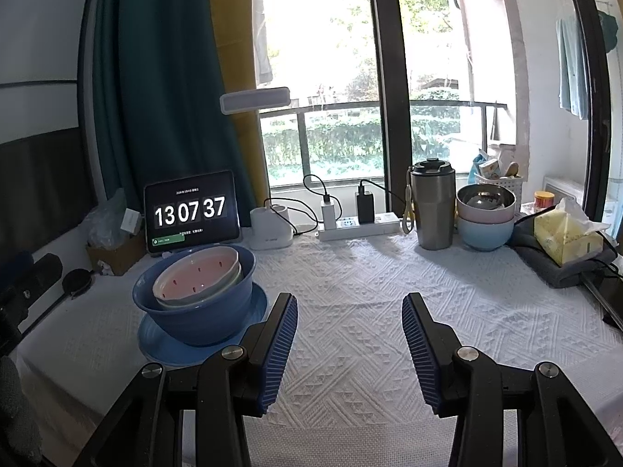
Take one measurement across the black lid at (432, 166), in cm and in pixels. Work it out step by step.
Real span ~ 7.1 cm
Edges: (413, 166), (451, 166)
Apparent span = 451 - 413 = 38 px
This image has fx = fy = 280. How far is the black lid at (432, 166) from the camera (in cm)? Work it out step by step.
Depth = focal length * real span / apparent span = 280 * 7.1 / 38 = 52.3 cm
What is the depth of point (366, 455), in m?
0.18
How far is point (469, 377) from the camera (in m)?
0.07
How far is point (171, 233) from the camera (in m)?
0.58
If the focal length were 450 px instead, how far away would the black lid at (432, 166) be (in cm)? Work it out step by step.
Depth = focal length * real span / apparent span = 450 * 7.1 / 38 = 84.1 cm
